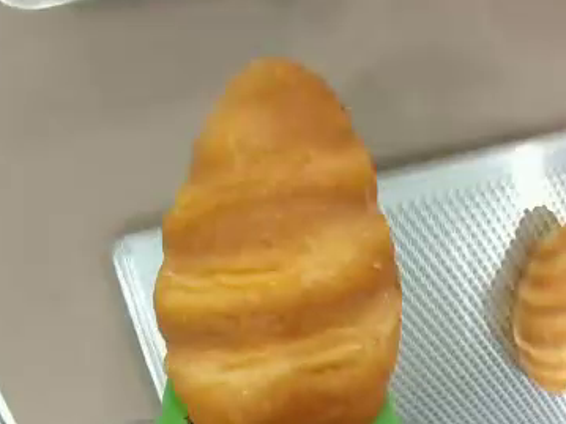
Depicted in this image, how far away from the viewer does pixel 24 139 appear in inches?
11.89

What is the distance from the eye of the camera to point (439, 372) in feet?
1.35

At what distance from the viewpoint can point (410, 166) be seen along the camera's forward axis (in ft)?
1.16

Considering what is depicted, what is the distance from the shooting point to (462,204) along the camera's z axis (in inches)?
14.49

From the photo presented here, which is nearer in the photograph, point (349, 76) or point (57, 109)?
point (57, 109)

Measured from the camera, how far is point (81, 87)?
300 millimetres

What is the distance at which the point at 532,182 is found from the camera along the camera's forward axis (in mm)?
374

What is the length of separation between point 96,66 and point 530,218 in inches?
11.93

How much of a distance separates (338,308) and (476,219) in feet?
0.96

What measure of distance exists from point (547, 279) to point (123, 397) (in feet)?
1.00

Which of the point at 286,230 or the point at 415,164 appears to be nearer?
the point at 286,230

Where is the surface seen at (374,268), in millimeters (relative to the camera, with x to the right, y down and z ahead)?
(18, 11, 111)

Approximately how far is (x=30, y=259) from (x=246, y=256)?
262 millimetres

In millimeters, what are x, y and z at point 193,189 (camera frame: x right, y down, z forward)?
(-18, -5, 116)

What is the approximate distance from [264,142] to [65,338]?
0.947 feet

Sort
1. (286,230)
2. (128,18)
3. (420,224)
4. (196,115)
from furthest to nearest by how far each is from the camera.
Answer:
1. (420,224)
2. (196,115)
3. (128,18)
4. (286,230)

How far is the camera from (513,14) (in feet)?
1.09

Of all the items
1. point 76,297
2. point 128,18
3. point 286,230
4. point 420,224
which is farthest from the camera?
point 420,224

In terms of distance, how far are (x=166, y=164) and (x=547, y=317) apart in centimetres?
27.8

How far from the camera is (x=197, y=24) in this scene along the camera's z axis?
0.30 metres

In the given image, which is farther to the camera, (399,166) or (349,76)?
(399,166)

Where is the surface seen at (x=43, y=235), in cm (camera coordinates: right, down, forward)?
(-14.3, 1.4, 32.2)

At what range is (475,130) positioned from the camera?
1.162 ft
